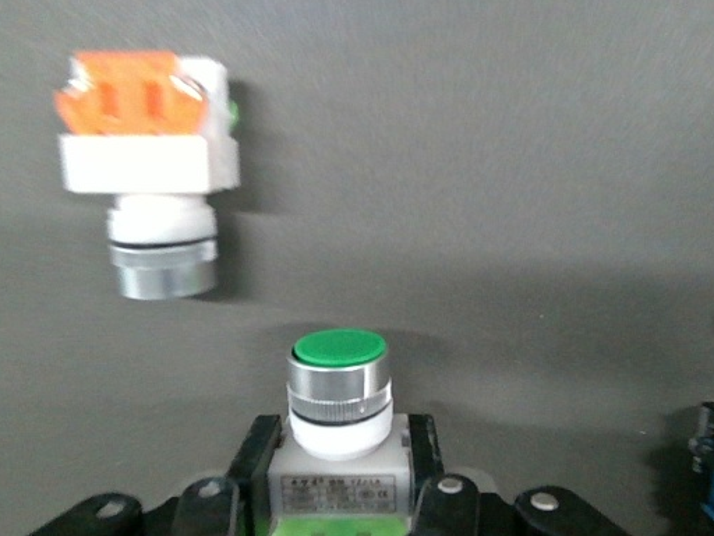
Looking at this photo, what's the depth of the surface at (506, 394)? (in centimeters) 17.6 centimeters
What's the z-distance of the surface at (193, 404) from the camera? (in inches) 7.2 inches
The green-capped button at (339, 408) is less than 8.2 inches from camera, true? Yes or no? yes
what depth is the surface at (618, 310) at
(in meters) 0.167 meters
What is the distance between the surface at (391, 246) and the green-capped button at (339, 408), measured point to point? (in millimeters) 53 millimeters
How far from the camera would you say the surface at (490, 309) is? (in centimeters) 17.0 centimeters
